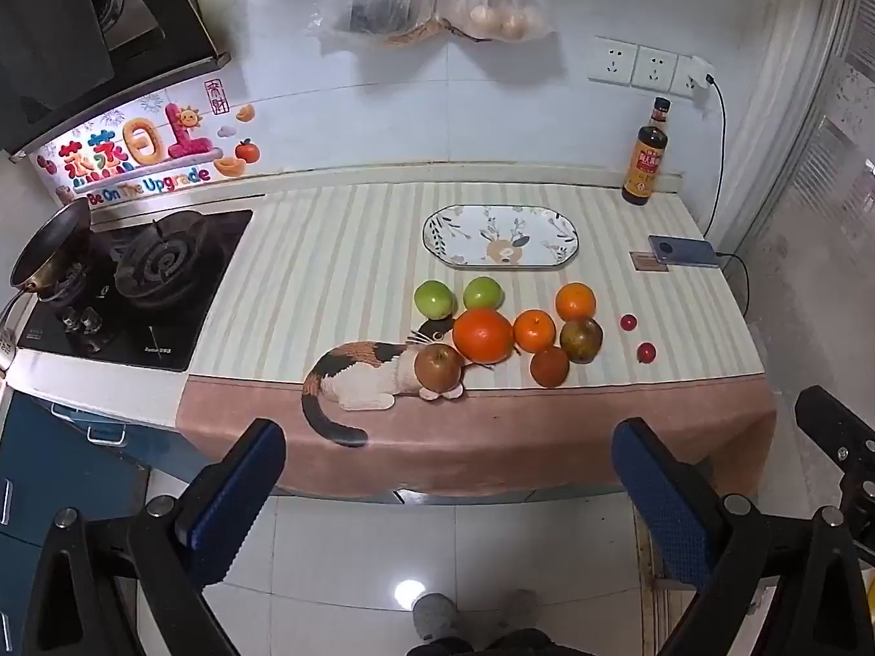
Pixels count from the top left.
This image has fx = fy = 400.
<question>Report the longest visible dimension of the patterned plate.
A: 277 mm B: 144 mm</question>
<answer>A</answer>
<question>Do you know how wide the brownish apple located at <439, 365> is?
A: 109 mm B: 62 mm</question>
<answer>B</answer>
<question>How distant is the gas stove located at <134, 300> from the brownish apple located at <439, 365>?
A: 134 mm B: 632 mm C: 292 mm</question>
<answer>B</answer>
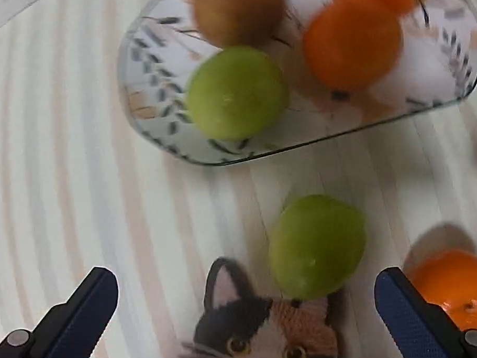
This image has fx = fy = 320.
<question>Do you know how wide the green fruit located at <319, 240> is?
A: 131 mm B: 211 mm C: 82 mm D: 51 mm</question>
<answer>D</answer>
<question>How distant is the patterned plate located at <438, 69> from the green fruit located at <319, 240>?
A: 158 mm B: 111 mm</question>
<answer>A</answer>
